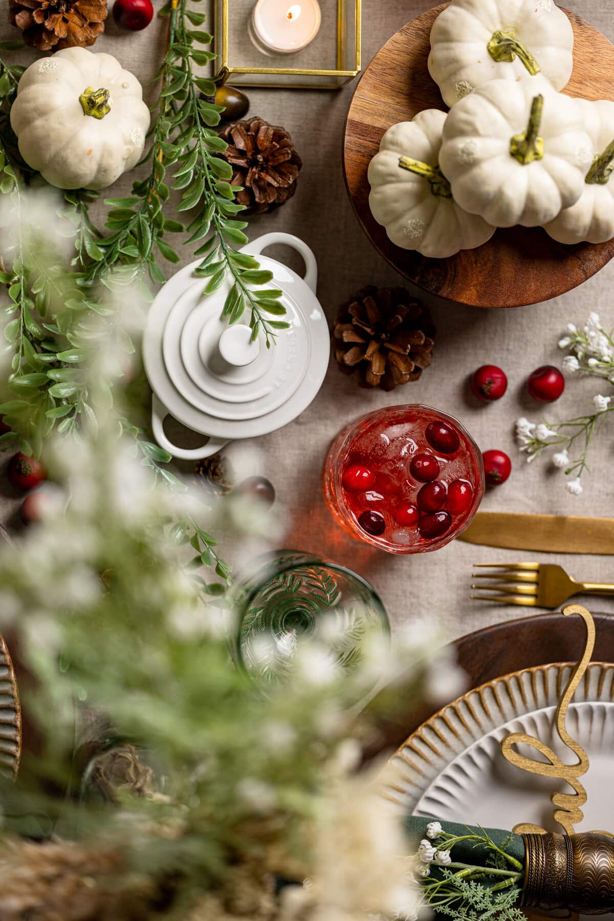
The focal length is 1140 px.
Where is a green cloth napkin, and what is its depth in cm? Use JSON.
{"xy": [467, 846], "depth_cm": 63.1}
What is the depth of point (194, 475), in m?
0.683
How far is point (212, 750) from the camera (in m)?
0.445
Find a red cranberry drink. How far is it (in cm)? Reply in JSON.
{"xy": [405, 479], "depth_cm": 66.1}
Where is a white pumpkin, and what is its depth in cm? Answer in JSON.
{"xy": [517, 152], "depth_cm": 57.0}
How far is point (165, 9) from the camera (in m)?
0.663
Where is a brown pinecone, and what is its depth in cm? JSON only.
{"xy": [384, 337], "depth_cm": 67.4}
